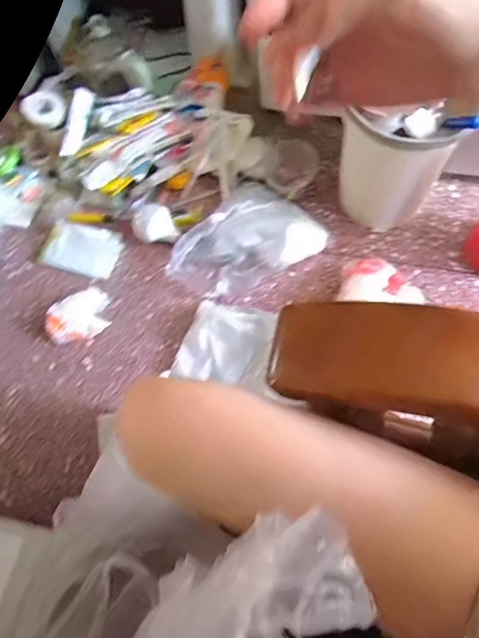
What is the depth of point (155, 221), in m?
1.042
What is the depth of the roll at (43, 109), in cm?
117.9
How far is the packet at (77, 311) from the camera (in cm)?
96.2
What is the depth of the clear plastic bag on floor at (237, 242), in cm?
99.5
